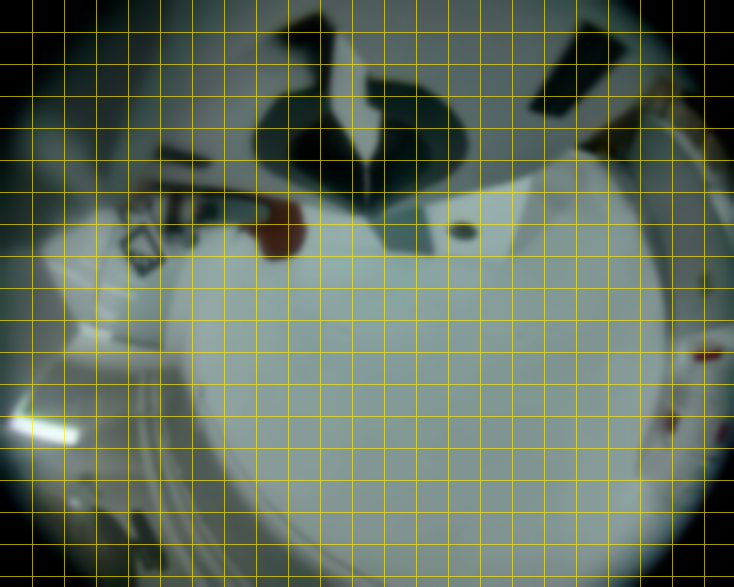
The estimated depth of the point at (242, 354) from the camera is 90.7 cm.
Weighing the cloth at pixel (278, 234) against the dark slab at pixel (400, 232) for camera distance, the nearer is the cloth.
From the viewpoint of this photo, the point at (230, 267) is 132.4 cm away.
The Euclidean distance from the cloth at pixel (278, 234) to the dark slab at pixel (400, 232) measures 33.1 cm.
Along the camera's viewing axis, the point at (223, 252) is 155.7 cm out.
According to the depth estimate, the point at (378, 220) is 42.3 cm from the camera.
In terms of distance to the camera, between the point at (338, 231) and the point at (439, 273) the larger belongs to the point at (338, 231).
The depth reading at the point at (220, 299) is 129.6 cm.
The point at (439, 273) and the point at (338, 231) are 37.4 cm apart.
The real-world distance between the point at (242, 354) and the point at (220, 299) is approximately 75.3 cm.
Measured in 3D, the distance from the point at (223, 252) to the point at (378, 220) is 195.8 cm.
